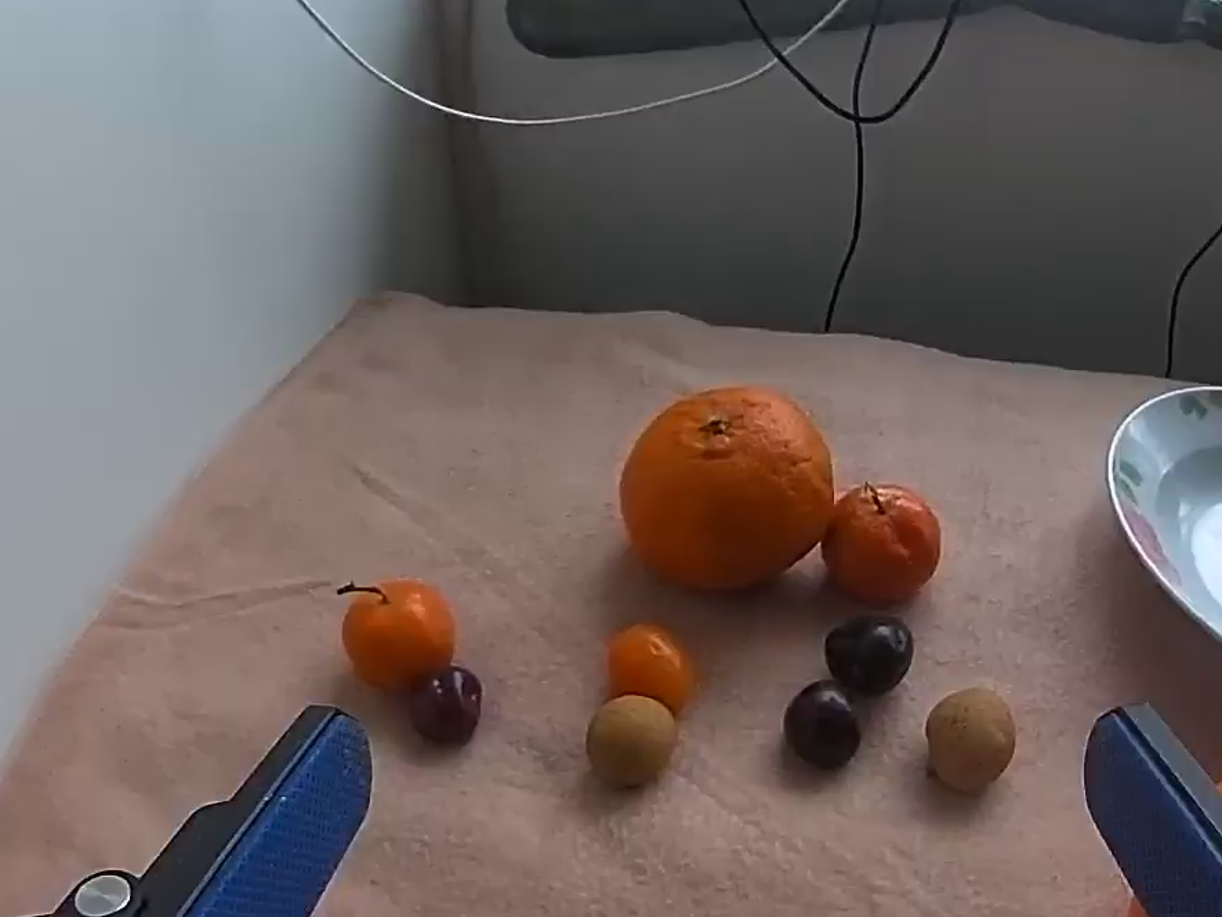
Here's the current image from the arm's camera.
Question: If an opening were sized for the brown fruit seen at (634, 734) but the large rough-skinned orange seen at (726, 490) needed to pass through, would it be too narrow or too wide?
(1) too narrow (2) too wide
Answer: 1

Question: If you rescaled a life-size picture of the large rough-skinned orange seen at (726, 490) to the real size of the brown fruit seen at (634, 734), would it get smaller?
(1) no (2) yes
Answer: 2

